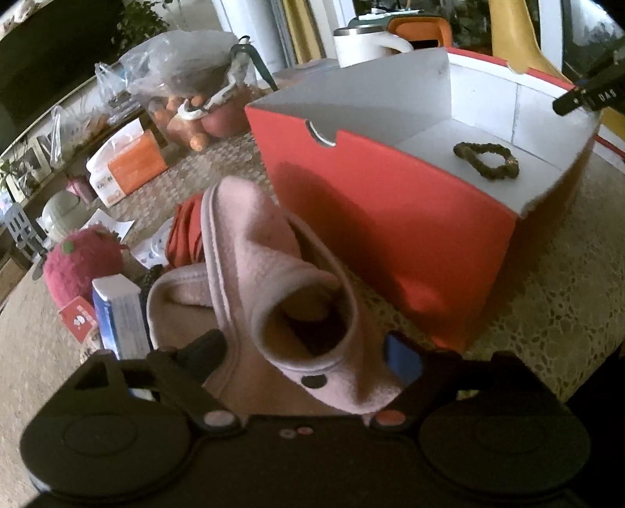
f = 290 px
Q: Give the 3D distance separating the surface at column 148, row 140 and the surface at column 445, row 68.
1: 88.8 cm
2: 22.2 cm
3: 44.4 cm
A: 3
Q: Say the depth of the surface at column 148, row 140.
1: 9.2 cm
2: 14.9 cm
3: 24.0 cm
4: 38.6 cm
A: 4
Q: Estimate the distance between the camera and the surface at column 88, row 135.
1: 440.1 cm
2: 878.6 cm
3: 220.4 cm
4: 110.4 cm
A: 4
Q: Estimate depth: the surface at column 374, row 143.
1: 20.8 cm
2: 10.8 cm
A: 2
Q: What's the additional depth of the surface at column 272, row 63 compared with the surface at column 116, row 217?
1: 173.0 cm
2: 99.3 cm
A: 2
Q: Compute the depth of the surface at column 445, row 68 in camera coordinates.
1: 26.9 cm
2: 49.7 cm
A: 1
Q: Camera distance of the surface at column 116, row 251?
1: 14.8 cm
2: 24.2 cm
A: 2
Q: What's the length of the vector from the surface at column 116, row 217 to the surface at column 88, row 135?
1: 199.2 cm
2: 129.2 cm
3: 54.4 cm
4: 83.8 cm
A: 2
